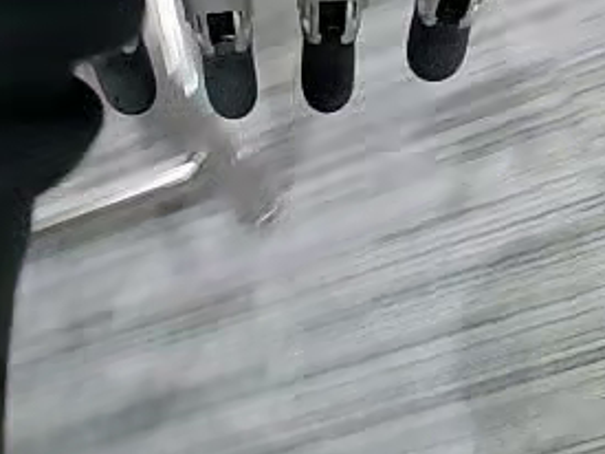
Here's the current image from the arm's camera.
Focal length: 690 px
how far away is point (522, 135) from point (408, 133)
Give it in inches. Approx. 3.8 inches.
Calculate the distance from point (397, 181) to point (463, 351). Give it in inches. Approx. 6.2 inches.
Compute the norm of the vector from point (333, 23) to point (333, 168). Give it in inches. Approx. 18.1 inches.
